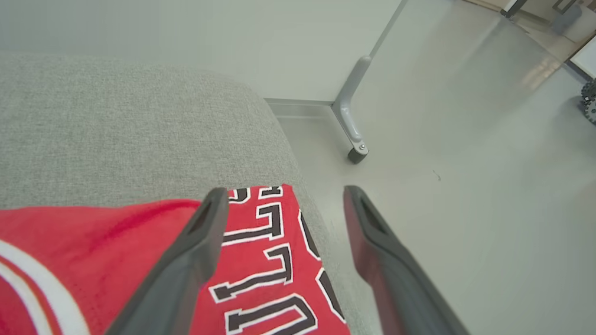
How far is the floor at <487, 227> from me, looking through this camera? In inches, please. 37.1in.
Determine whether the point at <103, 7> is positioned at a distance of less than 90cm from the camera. Yes.
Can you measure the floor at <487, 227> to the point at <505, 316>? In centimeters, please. 29.0cm.
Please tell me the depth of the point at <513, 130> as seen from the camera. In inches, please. 53.9in.
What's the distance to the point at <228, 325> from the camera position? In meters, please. 0.152m.
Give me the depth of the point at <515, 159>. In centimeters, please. 123.8cm.
